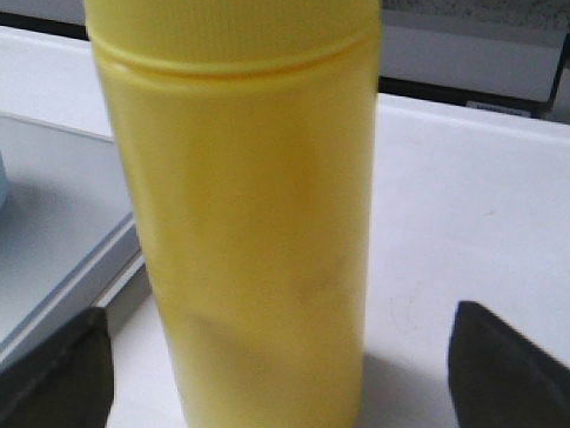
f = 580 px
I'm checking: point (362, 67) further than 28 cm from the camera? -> no
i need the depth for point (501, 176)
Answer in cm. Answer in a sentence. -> Point (501, 176) is at a depth of 31 cm.
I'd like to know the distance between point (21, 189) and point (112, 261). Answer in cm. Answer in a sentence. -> The Euclidean distance from point (21, 189) to point (112, 261) measures 6 cm.
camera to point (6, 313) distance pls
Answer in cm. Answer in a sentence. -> The scene depth at point (6, 313) is 21 cm.
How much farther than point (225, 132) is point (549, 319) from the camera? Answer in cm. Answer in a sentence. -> The depth of point (549, 319) exceeds that of point (225, 132) by 13 cm.
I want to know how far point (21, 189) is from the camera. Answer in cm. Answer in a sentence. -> From where the picture was taken, point (21, 189) is about 26 cm away.
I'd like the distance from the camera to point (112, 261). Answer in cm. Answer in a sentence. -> Point (112, 261) is at a depth of 23 cm.
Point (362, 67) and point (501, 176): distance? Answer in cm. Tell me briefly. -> Straight-line distance, point (362, 67) to point (501, 176): 22 cm.
